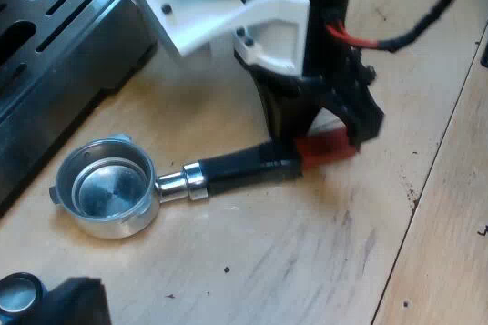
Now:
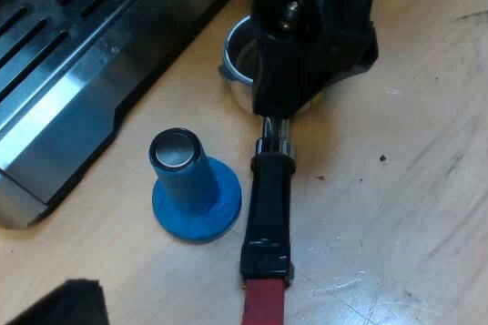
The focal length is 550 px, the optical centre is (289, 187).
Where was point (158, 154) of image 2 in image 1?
[0, 299]
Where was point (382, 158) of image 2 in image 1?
[226, 270]
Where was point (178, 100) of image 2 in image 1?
[23, 237]
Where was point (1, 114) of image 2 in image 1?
out of view
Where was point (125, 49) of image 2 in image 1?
out of view
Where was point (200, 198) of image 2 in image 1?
out of view
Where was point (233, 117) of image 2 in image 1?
[80, 248]
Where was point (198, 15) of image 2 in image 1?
[38, 155]
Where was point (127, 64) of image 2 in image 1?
out of view
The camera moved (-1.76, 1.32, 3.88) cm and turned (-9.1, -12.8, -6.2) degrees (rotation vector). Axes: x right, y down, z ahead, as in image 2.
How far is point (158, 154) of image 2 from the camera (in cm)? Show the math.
Same point in image 1: (0, 299)
Lens distortion: small
With the camera's turn undone = (0, 299) rotated by (9.1, 12.8, 6.2) degrees = (141, 182)
Shift in y = 182 - 154 = 28 px
Pixels from centre = 182 - 187 = -5 px
Depth = (focal length · move down - pixels from centre · move ahead) / shift = (550 · 1.32 - (-5) · 3.88) / 28 = (726 - (-19.4)) / 28 = 745.4 / 28 = 26.6 cm
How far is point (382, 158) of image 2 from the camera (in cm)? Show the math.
Same point in image 1: (226, 270)
Lens distortion: small
With the camera's turn undone = (226, 270) rotated by (9.1, 12.8, 6.2) degrees = (346, 181)
Shift in x = 346 - 382 = -36 px
Pixels from centre = 346 - 289 = 57 px
Depth = (focal length · move right - pixels from centre · move ahead) / shift = (550 · (-1.76) - 57 · 3.88) / (-36) = (-968 - 221.16) / (-36) = -1189.16 / (-36) = 33.0 cm
